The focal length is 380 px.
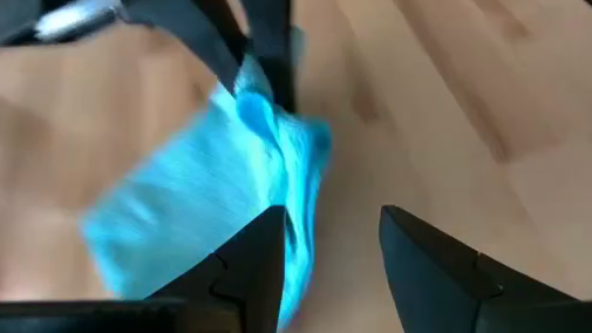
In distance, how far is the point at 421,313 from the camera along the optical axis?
0.079 m

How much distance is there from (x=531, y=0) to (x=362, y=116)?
13.1cm

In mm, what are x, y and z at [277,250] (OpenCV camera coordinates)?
(-4, 19, 85)

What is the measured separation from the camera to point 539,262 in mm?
170

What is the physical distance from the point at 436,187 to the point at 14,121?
0.420 metres

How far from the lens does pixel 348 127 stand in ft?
0.792

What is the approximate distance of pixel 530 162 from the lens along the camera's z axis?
0.191 metres

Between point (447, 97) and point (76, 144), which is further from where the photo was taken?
point (76, 144)

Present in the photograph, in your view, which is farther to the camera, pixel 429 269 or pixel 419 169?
pixel 419 169

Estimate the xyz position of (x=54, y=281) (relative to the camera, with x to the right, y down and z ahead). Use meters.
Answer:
(-0.170, 0.081, 0.271)

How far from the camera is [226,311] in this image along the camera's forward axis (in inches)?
2.01

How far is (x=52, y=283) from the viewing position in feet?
0.891

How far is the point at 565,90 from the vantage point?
0.201 meters

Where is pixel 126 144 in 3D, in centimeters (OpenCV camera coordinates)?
(-13.9, -1.8, 31.2)

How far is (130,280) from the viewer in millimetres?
237

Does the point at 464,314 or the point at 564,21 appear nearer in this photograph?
the point at 464,314

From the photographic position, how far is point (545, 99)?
0.203 metres

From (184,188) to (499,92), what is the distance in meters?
0.205

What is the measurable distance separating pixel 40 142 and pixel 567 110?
0.418m

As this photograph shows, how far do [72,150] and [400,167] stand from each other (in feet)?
0.928

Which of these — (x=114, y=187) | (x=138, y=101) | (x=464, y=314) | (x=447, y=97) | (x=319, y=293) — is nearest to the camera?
(x=464, y=314)

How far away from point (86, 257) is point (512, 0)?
0.339 metres

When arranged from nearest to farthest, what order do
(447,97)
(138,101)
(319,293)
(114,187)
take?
(319,293)
(447,97)
(114,187)
(138,101)
